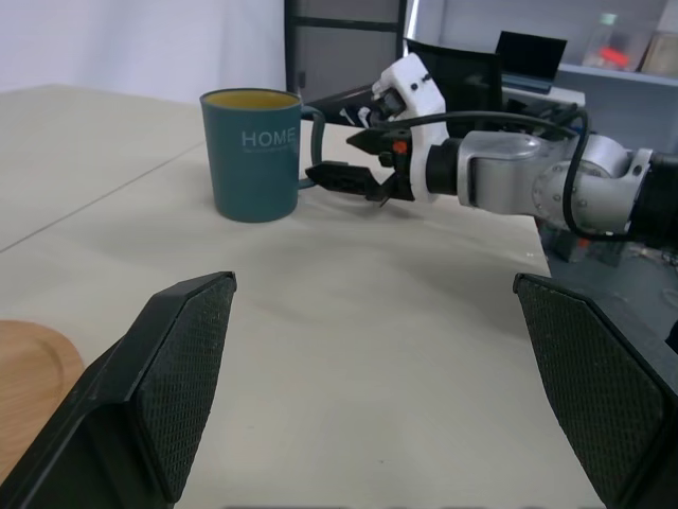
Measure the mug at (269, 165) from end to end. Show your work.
Actual span ~ 11.8 cm
Edge pixels: (259, 89), (277, 218)
Span in the image = sqrt((277 - 259)**2 + (218 - 89)**2) = 130 px
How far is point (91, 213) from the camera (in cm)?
35.6
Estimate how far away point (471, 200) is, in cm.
33.3
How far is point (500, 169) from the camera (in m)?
0.305
